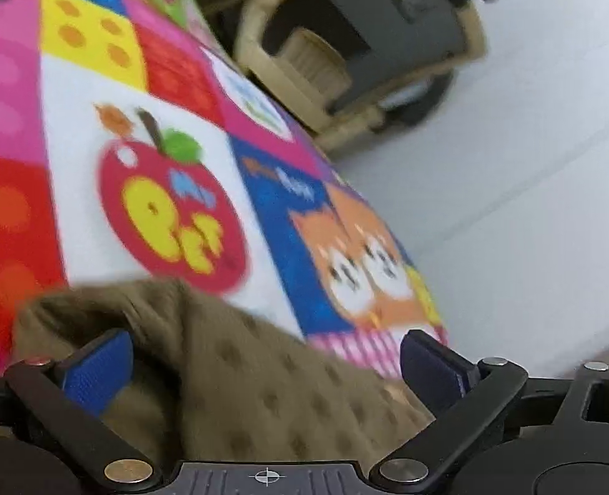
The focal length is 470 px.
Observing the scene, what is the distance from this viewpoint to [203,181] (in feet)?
1.064

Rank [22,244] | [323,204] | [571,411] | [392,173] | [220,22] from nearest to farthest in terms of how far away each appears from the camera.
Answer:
1. [571,411]
2. [22,244]
3. [323,204]
4. [220,22]
5. [392,173]

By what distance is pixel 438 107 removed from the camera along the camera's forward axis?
3.821 ft

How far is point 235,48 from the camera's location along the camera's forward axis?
0.914 m

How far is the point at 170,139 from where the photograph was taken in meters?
0.309

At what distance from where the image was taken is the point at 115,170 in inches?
9.57

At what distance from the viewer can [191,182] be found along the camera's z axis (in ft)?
1.008

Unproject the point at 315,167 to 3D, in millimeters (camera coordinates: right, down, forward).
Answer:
(14, -97, 568)

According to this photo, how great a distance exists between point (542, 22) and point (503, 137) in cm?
38.4

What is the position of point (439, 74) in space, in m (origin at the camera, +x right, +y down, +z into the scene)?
(0.333, -0.416, 1.056)

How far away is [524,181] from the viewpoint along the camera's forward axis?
3.048ft

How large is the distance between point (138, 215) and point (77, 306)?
0.356 feet

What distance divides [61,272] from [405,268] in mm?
563

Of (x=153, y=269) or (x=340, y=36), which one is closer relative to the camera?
(x=153, y=269)

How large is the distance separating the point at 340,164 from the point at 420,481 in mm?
1271

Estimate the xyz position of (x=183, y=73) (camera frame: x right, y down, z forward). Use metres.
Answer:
(-0.104, -0.151, 0.379)

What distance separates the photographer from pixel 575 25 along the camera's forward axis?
0.962 m

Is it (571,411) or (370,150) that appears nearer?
(571,411)

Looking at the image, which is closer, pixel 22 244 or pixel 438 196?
pixel 22 244

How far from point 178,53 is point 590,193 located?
817 millimetres

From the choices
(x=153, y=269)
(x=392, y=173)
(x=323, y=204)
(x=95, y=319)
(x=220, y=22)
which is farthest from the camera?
(x=392, y=173)

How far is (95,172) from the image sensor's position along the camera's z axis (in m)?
0.229

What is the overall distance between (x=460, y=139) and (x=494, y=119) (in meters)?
0.100
